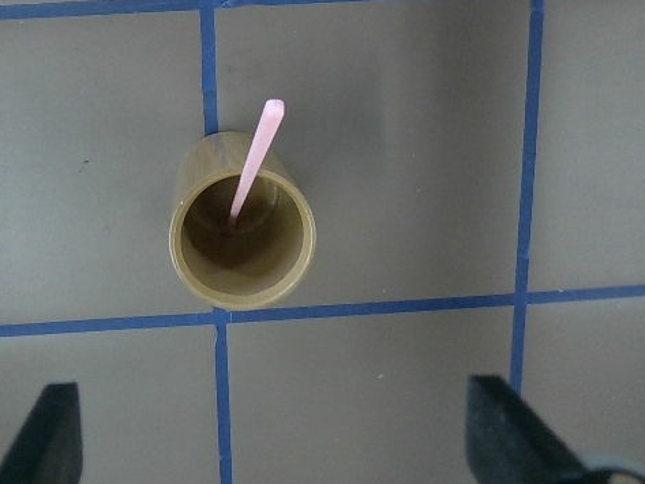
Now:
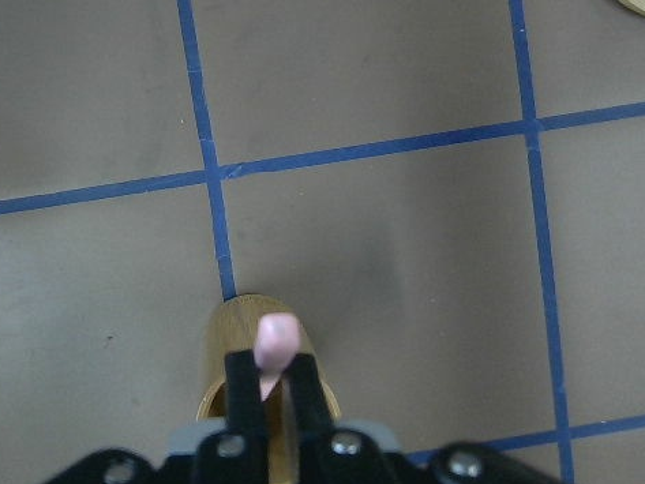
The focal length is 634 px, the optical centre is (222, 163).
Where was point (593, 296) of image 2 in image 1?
[571, 167]
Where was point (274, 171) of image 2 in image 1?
[271, 4]
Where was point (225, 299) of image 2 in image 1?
[206, 134]
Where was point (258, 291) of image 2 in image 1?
[240, 128]
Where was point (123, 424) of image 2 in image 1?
[92, 249]
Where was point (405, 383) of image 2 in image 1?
[375, 235]
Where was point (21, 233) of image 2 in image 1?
[0, 43]
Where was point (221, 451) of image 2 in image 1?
on the gripper
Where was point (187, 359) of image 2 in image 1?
[162, 190]
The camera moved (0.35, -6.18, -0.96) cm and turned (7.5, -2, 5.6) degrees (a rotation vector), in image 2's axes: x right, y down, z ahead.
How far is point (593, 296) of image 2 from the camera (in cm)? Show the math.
Same point in image 1: (571, 167)
Lens distortion: small
Without the rotation = (571, 167) rotated by (-7.5, 2, -5.6) degrees = (605, 215)
Parallax in y = 215 - 296 = -81 px
Pixels from centre = 215 - 163 = 52 px
Depth = (focal length × move down - pixels from centre × move ahead) / parallax = (634 × (-6.18) - 52 × (-0.96)) / (-81) = (-3918.12 - (-49.92)) / (-81) = -3868.2 / (-81) = 47.8 cm
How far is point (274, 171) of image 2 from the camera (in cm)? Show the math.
Same point in image 1: (271, 4)
Lens distortion: small
Without the rotation = (271, 4) rotated by (-7.5, 2, -5.6) degrees = (280, 84)
Parallax in y = 84 - 171 = -87 px
Pixels from centre = 84 - 163 = -79 px
Depth = (focal length × move down - pixels from centre × move ahead) / parallax = (634 × (-6.18) - (-79) × (-0.96)) / (-87) = (-3918.12 - 75.84) / (-87) = -3993.96 / (-87) = 45.9 cm
